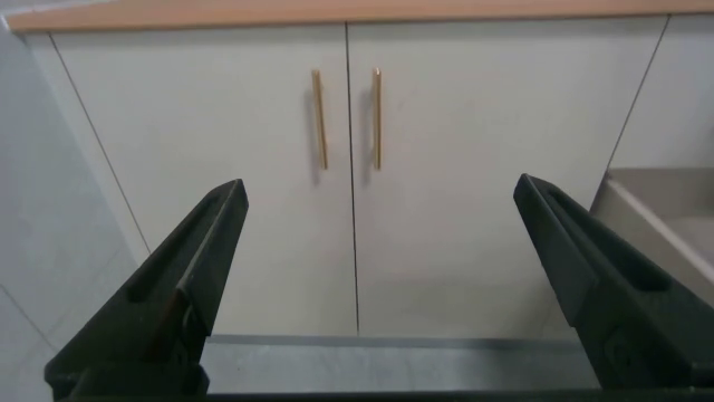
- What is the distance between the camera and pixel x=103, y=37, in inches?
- 19.0 in
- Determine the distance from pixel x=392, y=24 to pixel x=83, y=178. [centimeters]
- 54.0 cm
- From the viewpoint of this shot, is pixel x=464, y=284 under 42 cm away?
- Nope
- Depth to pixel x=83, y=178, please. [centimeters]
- 58.9 cm
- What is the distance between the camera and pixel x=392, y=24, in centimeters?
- 45.8 cm
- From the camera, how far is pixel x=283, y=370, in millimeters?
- 880 mm
